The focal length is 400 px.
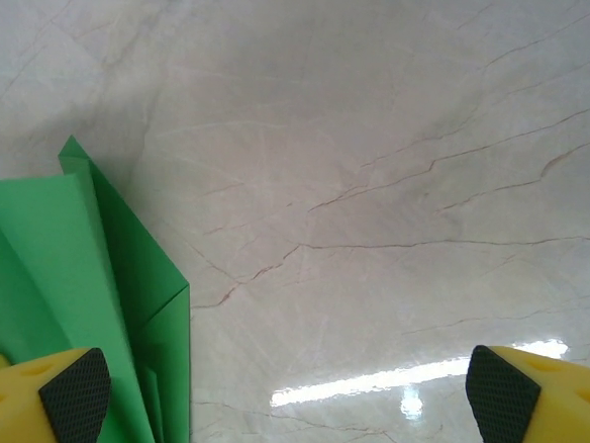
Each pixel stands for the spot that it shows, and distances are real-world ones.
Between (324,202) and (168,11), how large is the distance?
0.360 ft

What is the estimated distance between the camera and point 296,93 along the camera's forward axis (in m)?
0.158

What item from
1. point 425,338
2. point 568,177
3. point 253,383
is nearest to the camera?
point 568,177

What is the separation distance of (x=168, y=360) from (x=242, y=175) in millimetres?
106

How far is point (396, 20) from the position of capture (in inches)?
5.58

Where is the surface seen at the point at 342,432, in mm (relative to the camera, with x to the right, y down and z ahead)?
(21, 93, 176)

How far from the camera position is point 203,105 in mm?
174

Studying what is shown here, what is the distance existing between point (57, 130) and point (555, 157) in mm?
227

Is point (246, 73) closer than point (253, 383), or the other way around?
point (246, 73)

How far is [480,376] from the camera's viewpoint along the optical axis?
9.0cm

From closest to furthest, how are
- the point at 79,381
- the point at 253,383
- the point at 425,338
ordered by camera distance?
the point at 79,381, the point at 425,338, the point at 253,383

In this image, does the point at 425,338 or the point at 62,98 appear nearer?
the point at 425,338

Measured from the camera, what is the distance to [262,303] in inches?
7.08

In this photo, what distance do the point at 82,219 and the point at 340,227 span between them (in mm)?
104

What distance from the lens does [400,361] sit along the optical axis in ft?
0.531

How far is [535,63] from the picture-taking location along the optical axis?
13.0cm

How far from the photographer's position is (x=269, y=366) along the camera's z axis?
0.604 ft

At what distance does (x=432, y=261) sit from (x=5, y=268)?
0.191 meters

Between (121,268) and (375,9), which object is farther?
(121,268)

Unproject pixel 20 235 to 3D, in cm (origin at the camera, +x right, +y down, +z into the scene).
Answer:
(-12.5, 0.6, 17.5)

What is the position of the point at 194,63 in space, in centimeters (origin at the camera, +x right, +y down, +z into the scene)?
(-4.4, -7.0, 17.2)

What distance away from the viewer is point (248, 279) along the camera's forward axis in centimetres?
18.0
